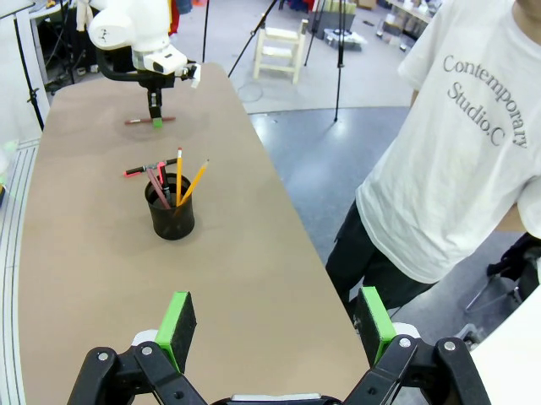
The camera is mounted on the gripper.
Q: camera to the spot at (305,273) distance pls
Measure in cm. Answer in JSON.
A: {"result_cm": 55.6}
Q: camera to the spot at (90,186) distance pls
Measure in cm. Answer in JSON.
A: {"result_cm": 60.4}
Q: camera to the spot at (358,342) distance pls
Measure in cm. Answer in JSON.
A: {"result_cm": 48.6}
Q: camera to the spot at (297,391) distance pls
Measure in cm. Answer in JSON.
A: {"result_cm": 42.4}
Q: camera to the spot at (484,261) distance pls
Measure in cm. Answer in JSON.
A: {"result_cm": 182.5}
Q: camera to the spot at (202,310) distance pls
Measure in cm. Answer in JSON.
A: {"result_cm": 48.6}
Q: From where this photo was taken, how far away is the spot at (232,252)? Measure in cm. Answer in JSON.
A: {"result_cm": 56.2}
